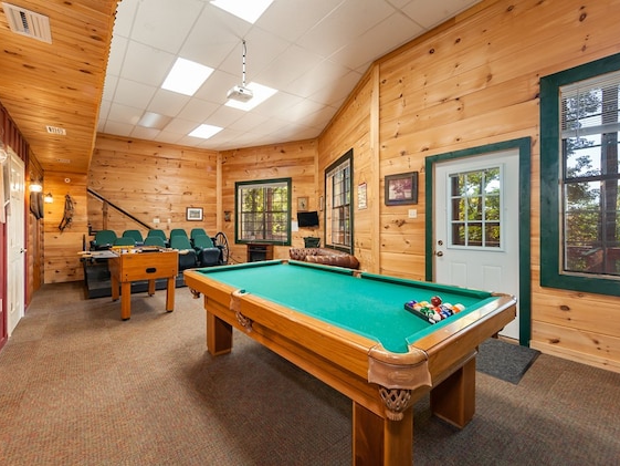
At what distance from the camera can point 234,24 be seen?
3.05 meters

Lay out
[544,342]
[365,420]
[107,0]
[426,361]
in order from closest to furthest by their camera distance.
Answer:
[426,361]
[365,420]
[107,0]
[544,342]

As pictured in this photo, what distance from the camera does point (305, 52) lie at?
3.61 metres

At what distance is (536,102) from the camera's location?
2737 mm

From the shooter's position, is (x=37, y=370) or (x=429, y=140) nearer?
(x=37, y=370)

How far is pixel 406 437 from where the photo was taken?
1136 millimetres

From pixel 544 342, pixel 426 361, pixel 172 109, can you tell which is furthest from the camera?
pixel 172 109

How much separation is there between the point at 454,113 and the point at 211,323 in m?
3.31

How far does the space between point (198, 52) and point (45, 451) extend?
3.96 metres

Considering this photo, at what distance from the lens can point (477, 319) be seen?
52.4 inches

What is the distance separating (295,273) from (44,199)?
20.1 feet

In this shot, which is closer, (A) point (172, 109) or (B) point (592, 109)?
(B) point (592, 109)

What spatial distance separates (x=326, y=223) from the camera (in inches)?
254

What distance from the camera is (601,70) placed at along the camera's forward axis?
243cm

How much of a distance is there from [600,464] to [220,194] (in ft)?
26.5

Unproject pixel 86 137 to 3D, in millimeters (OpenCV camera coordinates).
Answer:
(-3029, -1286, 3775)

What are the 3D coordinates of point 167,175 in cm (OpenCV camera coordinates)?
(-374, -150, 739)

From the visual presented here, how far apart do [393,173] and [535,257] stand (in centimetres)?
173

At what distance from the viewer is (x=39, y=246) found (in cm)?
551

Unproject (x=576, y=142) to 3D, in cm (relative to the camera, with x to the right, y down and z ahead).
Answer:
(227, -78, 261)

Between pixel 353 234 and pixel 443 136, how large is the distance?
208 cm

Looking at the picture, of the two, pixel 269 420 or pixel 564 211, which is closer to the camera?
pixel 269 420

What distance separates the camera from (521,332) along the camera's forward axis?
288cm
